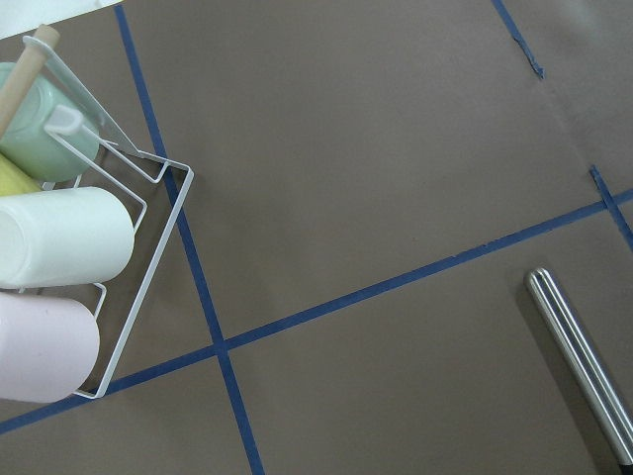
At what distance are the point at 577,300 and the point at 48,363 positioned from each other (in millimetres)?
435

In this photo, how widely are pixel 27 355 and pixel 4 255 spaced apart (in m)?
0.063

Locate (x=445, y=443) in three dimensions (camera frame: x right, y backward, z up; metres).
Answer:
(0.111, -0.396, -0.175)

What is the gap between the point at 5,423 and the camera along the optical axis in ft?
1.315

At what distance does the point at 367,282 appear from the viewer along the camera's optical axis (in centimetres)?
43.2

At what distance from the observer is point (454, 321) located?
0.423 m

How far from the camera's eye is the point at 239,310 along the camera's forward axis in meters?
0.426

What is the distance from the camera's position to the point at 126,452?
1.296 feet

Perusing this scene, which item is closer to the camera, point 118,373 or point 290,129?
point 118,373

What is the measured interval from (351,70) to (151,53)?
0.709 ft

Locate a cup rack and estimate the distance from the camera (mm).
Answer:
(147, 278), 431 mm

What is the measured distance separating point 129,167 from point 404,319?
0.307 meters

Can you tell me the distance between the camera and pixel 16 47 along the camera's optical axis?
0.501 metres

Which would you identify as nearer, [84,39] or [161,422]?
[161,422]

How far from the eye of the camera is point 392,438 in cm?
39.7

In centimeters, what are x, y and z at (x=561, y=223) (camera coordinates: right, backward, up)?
(23.7, -44.6, 1.7)

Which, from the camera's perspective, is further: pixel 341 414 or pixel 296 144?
pixel 296 144

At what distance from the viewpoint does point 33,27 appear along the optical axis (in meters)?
0.506
